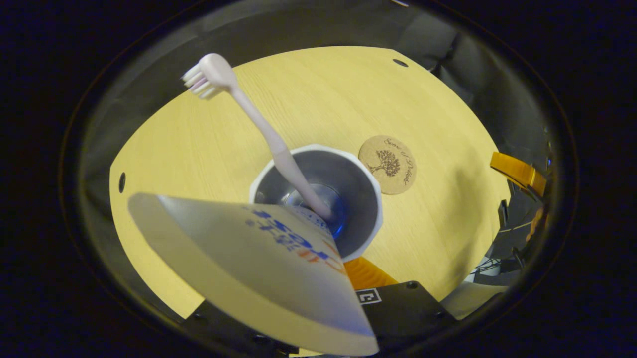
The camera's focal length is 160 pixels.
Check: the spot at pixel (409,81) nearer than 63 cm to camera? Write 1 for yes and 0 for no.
1

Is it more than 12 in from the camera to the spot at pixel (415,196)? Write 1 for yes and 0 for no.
0

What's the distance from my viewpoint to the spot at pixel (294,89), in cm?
Roughly 25 cm.

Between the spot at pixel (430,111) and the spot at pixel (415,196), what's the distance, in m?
0.25 m

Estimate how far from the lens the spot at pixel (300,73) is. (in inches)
Approximately 10 in.

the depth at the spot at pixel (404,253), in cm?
It's roughly 20 cm from the lens.

